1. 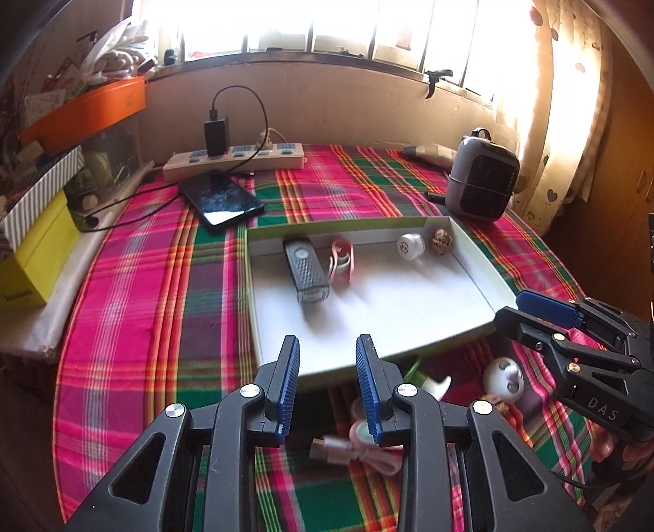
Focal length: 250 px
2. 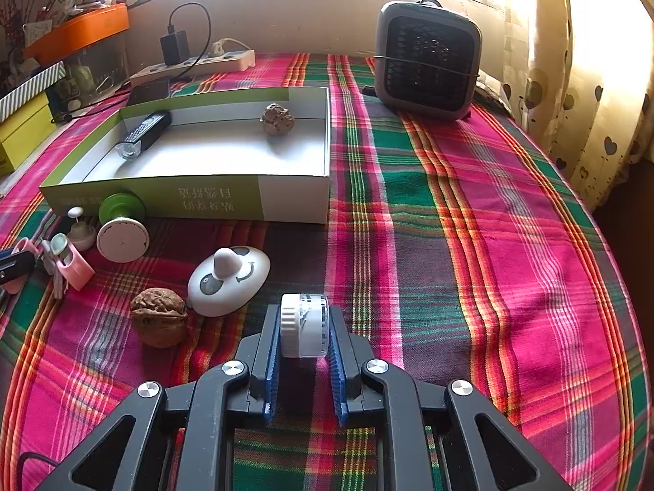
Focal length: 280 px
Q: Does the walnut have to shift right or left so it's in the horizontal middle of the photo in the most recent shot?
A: Right.
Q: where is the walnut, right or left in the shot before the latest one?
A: Right.
